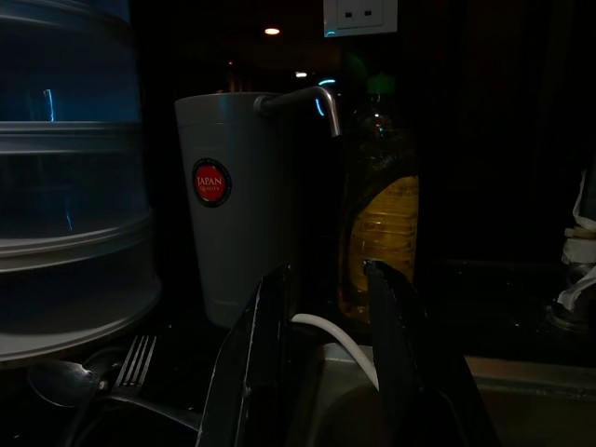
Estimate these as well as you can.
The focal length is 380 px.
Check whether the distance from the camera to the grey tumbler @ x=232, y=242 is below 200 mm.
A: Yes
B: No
B: No
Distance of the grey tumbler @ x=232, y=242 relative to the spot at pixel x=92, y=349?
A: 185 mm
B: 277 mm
A: 185 mm
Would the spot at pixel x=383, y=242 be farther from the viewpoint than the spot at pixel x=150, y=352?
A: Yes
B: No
A: Yes
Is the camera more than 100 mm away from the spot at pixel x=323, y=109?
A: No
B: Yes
B: Yes
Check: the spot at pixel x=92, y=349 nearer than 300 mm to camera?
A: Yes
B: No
B: No
